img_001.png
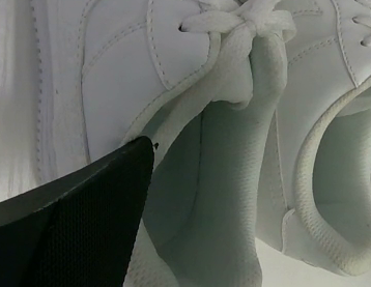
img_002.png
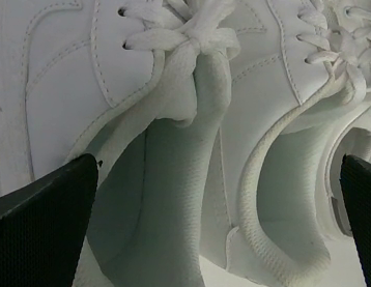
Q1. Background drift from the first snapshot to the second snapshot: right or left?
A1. left

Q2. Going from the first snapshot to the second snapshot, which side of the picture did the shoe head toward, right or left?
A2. left

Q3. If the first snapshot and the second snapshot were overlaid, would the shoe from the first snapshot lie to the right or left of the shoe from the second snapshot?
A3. right

